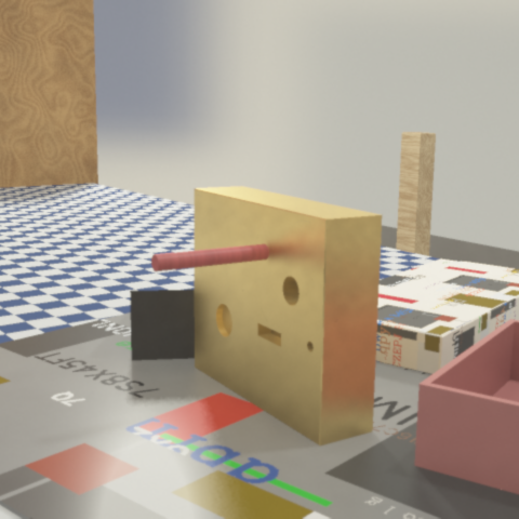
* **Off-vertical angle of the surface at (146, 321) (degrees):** 0
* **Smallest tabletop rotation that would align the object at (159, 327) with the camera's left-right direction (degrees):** 83
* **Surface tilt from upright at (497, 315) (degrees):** 1
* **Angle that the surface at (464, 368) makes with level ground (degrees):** 90
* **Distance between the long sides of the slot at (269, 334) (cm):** 0.7
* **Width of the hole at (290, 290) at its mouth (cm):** 1.5
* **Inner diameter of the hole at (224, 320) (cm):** 1.9
